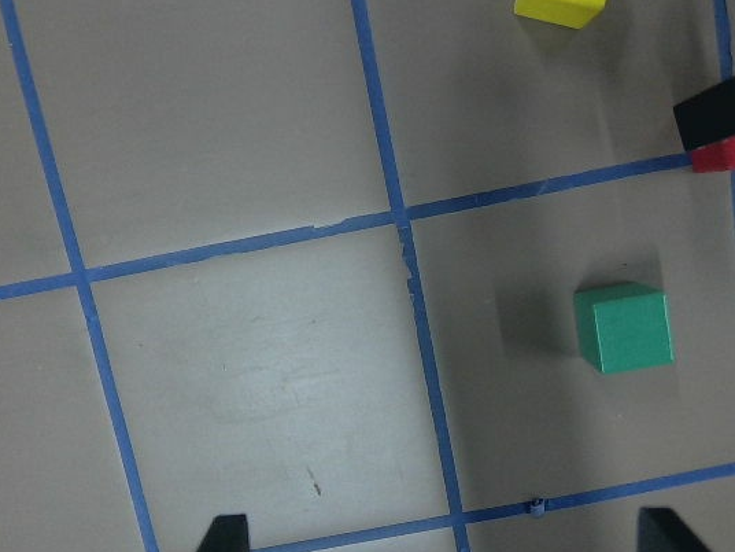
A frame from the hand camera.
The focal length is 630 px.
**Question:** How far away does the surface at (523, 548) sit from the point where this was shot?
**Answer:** approx. 48.6 centimetres

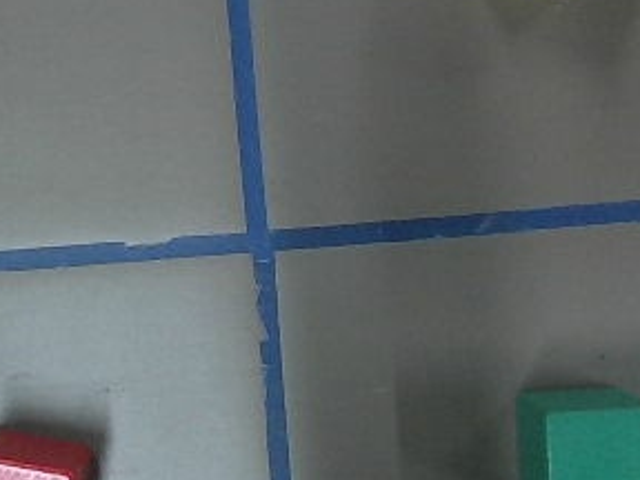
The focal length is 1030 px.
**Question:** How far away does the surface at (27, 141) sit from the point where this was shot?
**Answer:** approx. 46.8 centimetres

